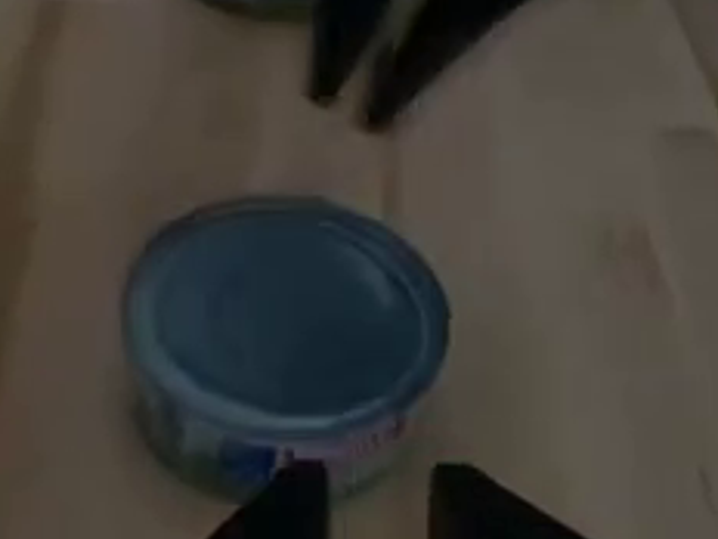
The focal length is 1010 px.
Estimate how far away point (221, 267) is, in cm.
25.8
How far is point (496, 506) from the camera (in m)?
0.09
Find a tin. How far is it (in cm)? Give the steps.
Location: (289, 339)
Edges: (125, 350), (447, 350)
Apparent size = 447 - 125 = 322 px
Real size ≈ 7.9 cm
Distance = focal length * real size / apparent size = 1010 * 7.9 / 322 = 24.8 cm
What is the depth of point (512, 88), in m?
0.40
